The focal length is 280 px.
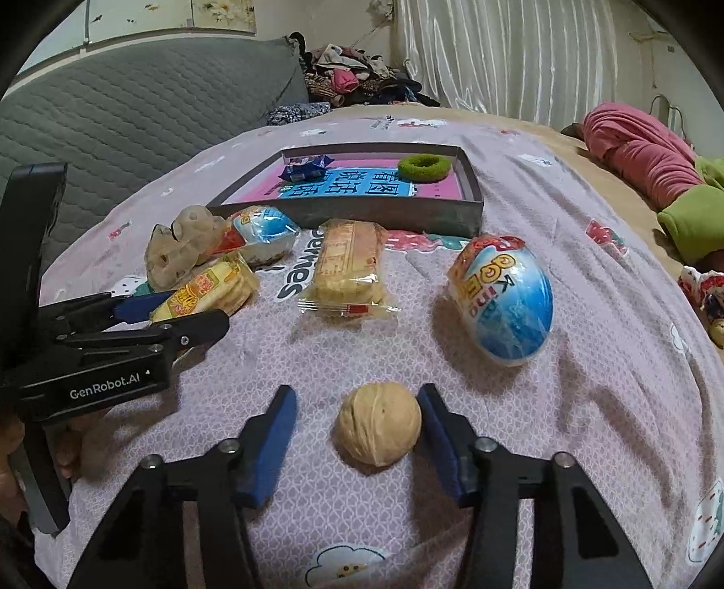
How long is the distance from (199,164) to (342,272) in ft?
2.209

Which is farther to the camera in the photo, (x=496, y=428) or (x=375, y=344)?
(x=375, y=344)

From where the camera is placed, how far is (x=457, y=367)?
0.130 metres

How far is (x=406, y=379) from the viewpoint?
0.418 ft

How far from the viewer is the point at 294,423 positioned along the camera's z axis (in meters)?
0.109

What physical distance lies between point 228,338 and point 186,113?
3.218 ft

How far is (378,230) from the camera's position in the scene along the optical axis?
0.642ft

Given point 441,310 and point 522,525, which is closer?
point 522,525

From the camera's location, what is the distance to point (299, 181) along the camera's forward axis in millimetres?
385

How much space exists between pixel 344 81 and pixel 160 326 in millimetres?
1853

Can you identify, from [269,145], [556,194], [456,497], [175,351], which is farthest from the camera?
[269,145]

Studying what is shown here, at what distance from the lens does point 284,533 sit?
75 mm

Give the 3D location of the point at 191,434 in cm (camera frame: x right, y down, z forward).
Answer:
(-8.4, 6.7, 10.7)

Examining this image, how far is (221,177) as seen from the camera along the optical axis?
455 millimetres

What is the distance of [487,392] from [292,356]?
10.1 cm

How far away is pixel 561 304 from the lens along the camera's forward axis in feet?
0.506

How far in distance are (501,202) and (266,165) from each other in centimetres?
35.4

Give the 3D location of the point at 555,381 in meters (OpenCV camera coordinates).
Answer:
(0.101, 0.043, 0.115)

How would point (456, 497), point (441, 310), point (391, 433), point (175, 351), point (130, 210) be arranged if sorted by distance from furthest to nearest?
point (130, 210)
point (441, 310)
point (175, 351)
point (391, 433)
point (456, 497)

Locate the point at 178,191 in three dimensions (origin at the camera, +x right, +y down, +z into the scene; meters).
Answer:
(-0.355, -0.209, 0.438)

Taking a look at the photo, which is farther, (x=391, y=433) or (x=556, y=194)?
(x=556, y=194)

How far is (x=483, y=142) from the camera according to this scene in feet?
1.614

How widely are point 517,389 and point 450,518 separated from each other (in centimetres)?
7.0
